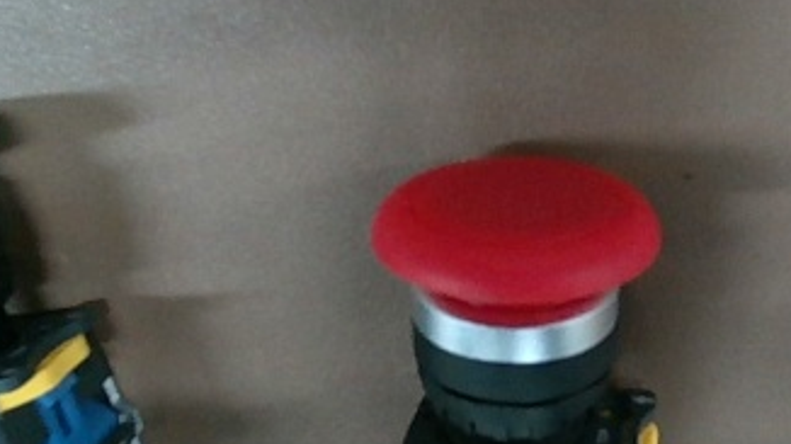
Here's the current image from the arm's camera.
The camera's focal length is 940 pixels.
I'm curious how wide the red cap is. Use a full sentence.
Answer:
In reality, the red cap is 3.9 cm wide.
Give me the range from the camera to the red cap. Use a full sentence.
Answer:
From the lens, the red cap is about 12.5 cm away.
